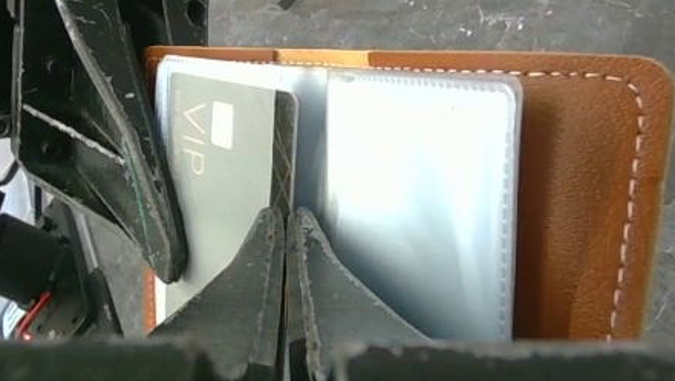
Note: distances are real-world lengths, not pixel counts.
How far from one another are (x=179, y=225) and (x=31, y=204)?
0.555 metres

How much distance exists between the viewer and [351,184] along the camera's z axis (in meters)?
0.139

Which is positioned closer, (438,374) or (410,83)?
(438,374)

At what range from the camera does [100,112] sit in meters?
0.198

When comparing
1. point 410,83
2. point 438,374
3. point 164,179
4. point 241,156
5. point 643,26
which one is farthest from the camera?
point 643,26

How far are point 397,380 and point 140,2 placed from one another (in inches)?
7.63

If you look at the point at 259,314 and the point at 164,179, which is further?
the point at 164,179

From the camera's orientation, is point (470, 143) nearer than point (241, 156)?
Yes

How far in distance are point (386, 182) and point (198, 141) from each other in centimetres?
6.5

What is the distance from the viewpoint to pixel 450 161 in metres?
0.120

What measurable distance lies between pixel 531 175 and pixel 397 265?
3.2cm

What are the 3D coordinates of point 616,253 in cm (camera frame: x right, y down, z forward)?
(4.3, 1.0, 10.7)

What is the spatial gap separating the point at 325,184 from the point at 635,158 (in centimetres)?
6.3

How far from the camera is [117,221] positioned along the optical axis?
0.659 feet

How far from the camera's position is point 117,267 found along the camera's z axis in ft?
1.654

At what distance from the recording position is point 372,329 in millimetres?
83

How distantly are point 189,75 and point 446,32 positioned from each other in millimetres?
226

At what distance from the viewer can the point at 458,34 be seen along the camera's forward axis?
36.4 cm

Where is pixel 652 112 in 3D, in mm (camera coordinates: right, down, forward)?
(48, -12, 103)

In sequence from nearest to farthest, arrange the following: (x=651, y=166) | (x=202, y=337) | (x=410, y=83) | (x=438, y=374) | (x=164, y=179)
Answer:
(x=438, y=374) < (x=202, y=337) < (x=651, y=166) < (x=410, y=83) < (x=164, y=179)

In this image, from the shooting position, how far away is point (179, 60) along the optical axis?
18.2 centimetres

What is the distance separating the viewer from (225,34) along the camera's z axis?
22.14 inches

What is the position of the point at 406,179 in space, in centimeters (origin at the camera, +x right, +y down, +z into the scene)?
(1.3, -0.2, 12.8)
